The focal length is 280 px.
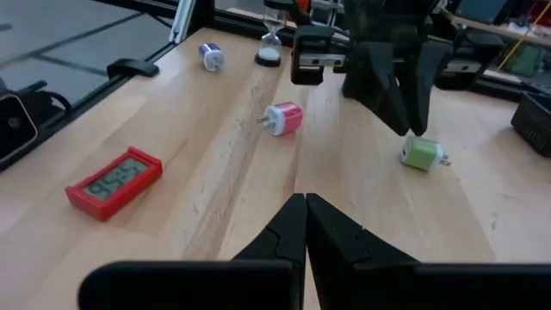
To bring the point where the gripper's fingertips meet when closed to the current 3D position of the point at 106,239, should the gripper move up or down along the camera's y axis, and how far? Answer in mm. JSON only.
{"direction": "down", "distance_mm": 40}

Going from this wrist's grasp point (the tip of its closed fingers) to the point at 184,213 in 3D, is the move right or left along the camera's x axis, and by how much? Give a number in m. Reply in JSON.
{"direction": "left", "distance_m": 0.084}

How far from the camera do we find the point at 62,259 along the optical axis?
0.578 feet

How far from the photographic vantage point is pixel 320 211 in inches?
3.39

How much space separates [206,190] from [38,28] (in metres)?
2.789

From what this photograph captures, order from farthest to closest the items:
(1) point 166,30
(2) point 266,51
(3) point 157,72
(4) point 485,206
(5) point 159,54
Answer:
(1) point 166,30 > (2) point 266,51 > (5) point 159,54 > (3) point 157,72 > (4) point 485,206

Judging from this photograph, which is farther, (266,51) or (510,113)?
(510,113)

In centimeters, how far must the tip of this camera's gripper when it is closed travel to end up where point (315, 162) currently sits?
19.3

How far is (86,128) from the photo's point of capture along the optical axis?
273mm

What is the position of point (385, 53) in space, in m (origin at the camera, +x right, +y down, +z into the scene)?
(0.090, -0.085, 0.228)

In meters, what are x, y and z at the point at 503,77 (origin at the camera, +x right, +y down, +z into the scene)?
(0.517, -0.181, 0.625)

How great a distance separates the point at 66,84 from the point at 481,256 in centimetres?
208.8

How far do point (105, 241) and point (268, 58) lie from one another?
0.370 m

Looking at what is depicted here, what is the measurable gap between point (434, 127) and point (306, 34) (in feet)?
0.926

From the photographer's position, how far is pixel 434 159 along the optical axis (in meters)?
0.307

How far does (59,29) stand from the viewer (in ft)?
7.167

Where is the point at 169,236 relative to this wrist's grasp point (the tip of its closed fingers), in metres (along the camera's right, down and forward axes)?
(-0.090, 0.040, 0.094)

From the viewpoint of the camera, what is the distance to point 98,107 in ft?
0.993

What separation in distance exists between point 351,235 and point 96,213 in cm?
19.7

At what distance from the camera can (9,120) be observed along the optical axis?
21.4 cm

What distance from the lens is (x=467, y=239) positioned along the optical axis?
0.834 ft

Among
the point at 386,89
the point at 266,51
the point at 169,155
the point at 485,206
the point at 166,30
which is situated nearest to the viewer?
the point at 386,89

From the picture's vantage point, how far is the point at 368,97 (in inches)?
9.68

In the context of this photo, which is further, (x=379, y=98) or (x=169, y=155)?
(x=169, y=155)

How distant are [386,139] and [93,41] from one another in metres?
2.541

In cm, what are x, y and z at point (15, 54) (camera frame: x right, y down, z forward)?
(-169.7, -65.8, 177.9)

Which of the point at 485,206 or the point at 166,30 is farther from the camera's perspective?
the point at 166,30
